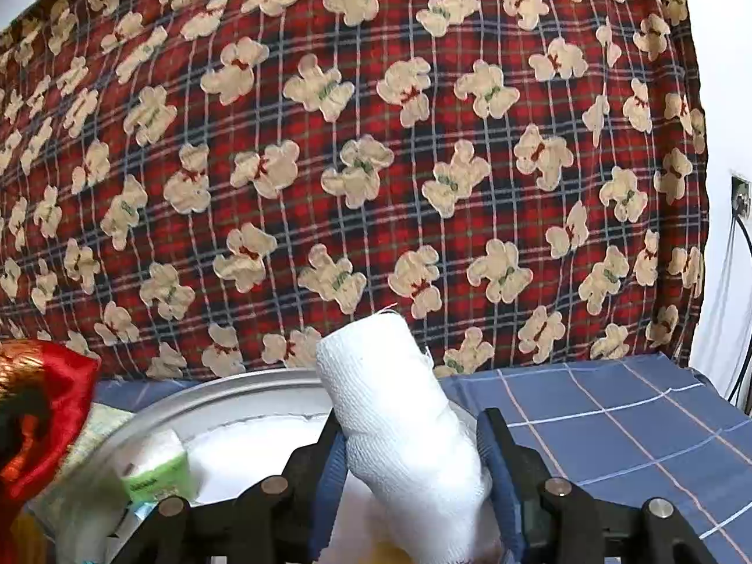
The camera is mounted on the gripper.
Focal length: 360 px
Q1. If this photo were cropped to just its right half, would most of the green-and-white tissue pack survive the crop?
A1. no

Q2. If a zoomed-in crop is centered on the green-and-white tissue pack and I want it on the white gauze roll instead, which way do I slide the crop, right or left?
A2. right

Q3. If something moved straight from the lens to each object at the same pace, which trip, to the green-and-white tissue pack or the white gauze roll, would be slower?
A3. the green-and-white tissue pack

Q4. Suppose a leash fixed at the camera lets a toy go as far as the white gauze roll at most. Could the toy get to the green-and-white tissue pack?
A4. no

